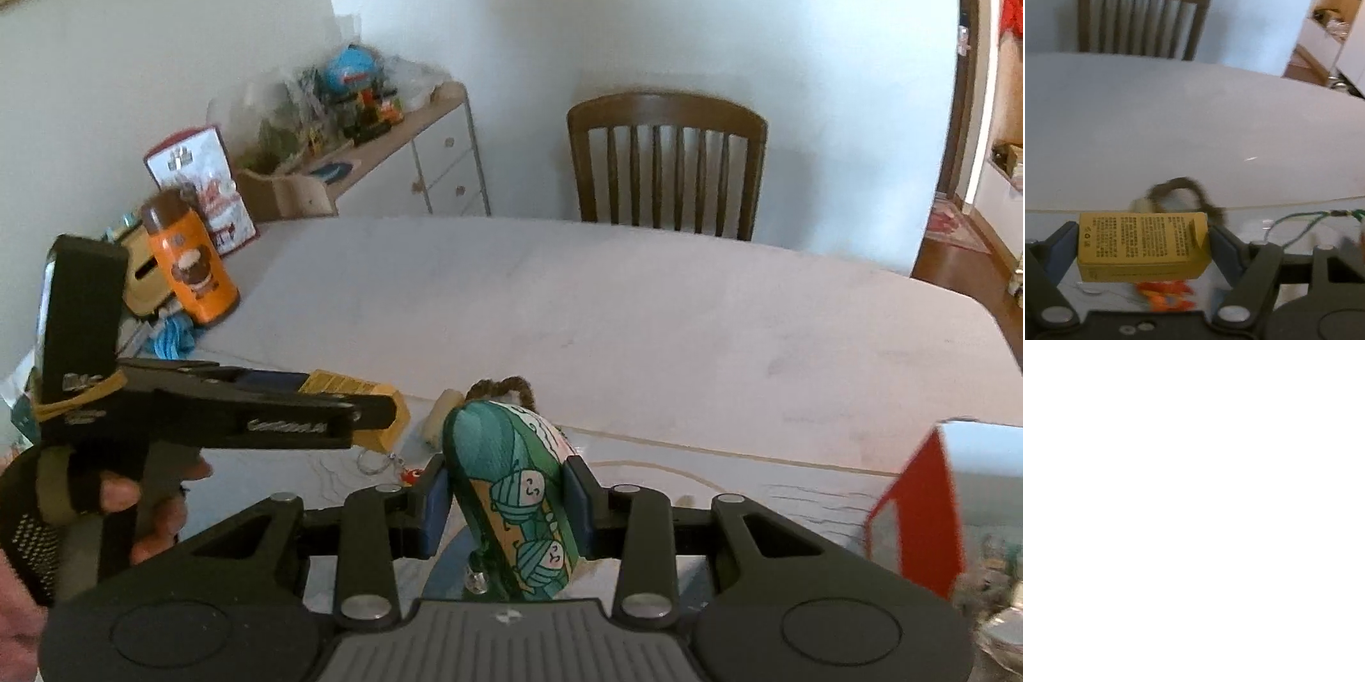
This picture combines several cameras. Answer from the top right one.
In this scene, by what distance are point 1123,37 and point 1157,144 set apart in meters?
0.800

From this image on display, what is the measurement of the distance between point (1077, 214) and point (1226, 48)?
1.165 m

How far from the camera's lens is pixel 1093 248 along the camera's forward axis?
0.137m

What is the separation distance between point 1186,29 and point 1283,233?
0.919 metres

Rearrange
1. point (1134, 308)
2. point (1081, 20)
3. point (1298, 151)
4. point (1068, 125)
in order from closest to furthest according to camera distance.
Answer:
point (1134, 308) < point (1068, 125) < point (1298, 151) < point (1081, 20)

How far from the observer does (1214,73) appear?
509 millimetres

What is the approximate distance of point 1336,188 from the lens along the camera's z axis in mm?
392

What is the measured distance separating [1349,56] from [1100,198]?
2672 millimetres

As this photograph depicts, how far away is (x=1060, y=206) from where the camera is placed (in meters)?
0.265

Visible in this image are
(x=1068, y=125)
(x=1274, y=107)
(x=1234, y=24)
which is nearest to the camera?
(x=1068, y=125)

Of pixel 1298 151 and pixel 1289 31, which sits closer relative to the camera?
pixel 1298 151

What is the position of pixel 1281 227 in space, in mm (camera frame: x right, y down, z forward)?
(98, 64, 321)

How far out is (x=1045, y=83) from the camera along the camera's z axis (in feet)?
1.243

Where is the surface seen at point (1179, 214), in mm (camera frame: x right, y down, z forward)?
(-8, 24, 159)

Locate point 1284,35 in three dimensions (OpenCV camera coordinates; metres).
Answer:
(0.436, -0.612, 1.261)

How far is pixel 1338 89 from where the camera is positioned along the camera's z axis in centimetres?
232.6

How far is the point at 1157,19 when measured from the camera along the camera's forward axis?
3.188 ft

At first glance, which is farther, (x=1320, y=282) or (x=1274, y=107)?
(x=1274, y=107)

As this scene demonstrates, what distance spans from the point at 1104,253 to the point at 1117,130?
239mm

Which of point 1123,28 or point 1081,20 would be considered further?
point 1123,28

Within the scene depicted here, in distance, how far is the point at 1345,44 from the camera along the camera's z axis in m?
2.286

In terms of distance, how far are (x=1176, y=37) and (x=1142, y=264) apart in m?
1.033

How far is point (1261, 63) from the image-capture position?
4.424 ft
